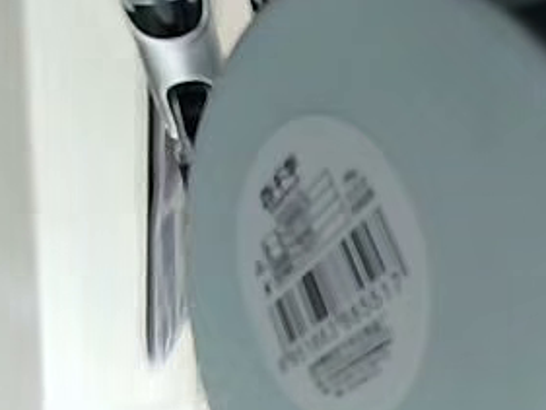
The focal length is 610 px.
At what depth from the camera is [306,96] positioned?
0.266 feet

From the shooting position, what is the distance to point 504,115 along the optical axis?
5.9cm

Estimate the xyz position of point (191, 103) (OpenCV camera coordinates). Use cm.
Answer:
(-1.6, -2.0, 13.3)

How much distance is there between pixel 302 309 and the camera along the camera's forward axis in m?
0.09

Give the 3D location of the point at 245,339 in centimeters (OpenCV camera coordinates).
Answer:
(-0.4, 2.1, 9.6)

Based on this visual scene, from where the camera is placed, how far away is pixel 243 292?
0.10 meters

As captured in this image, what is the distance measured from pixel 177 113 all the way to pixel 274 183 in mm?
52

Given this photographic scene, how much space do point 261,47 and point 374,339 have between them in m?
0.04

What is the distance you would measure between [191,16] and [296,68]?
0.04 m

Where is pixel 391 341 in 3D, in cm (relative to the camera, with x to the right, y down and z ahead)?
(1.4, 1.7, 7.2)

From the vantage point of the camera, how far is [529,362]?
2.30 inches

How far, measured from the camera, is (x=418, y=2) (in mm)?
66

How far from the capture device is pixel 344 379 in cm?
7.9

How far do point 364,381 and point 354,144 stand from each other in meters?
0.03

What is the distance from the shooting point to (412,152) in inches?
2.69

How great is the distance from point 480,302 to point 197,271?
5.6 centimetres

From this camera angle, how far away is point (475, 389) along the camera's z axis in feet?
0.21
